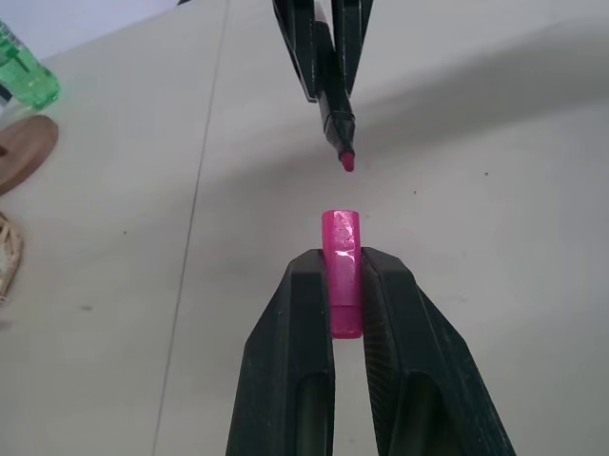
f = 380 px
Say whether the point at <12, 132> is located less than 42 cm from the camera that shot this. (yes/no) no
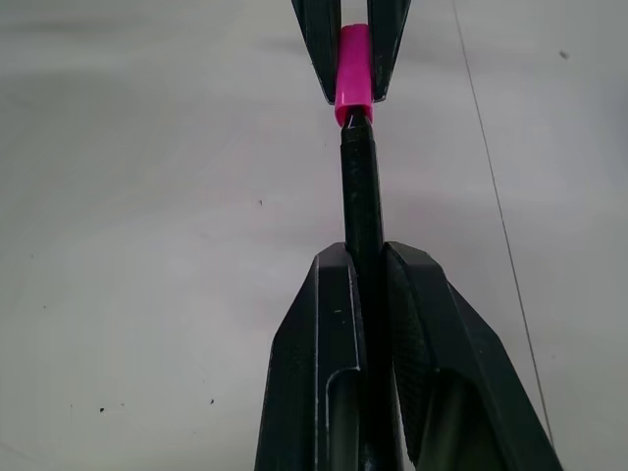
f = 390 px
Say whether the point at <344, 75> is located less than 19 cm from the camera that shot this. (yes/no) yes
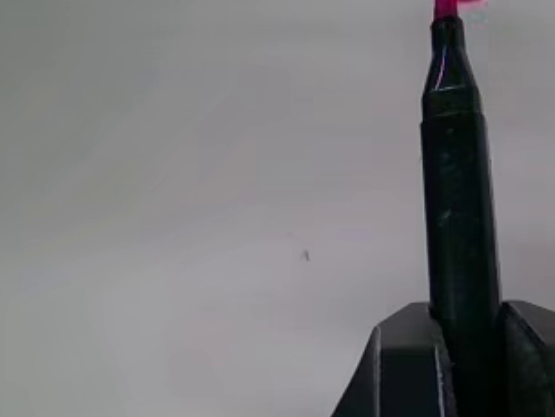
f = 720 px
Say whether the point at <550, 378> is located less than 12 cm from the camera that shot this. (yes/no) yes
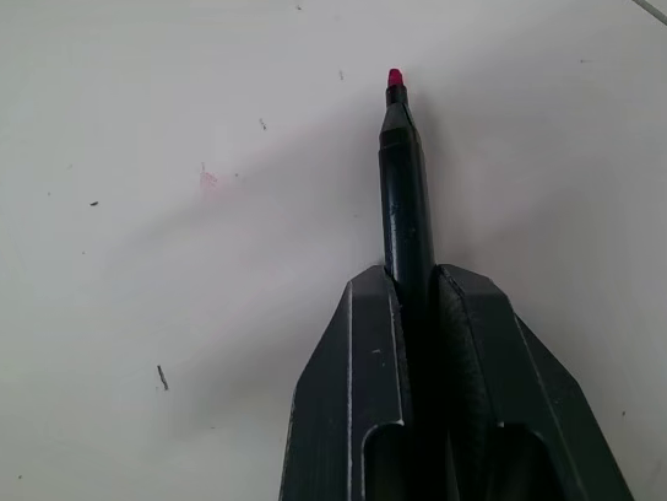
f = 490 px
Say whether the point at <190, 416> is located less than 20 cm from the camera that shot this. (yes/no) yes
